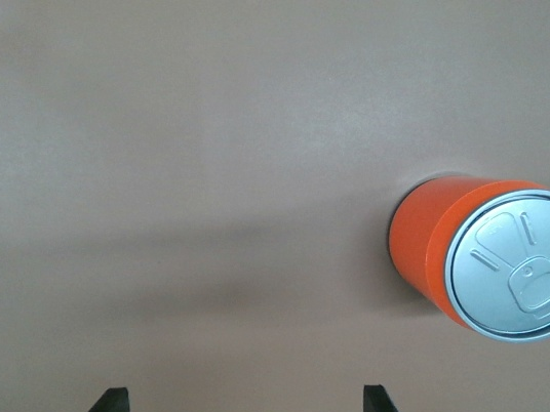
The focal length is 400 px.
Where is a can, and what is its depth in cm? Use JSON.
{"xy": [502, 253], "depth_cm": 40.4}
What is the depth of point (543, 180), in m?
0.58
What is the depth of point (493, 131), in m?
0.57
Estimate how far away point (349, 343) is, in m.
0.64
